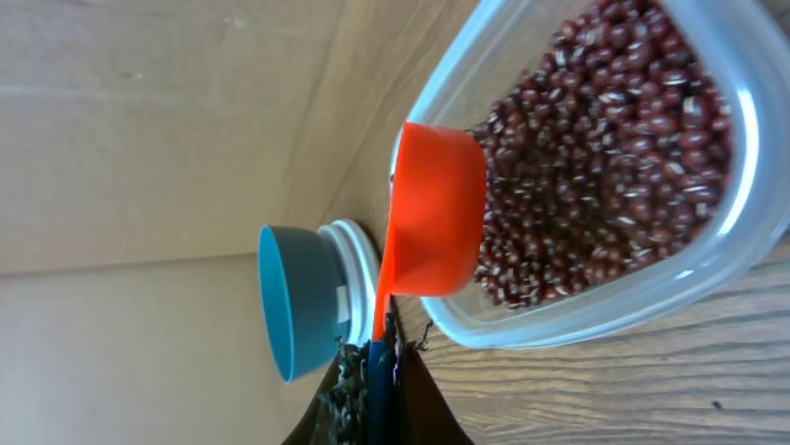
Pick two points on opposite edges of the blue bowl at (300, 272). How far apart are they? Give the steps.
Real span: about 14.0 cm
Edges: (296, 229), (312, 370)
Span in pixels = sqrt((312 - 296)^2 + (370 - 229)^2) = 142 px
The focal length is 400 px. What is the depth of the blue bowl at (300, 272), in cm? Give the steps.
Depth = focal length * real span / span in pixels = 400 * 14.0 / 142 = 39.4 cm
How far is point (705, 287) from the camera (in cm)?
9.7
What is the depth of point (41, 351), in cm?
93.1
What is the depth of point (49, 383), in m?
0.920
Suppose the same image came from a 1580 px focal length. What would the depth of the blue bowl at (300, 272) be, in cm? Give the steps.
Depth = focal length * real span / span in pixels = 1580 * 14.0 / 142 = 155.8 cm
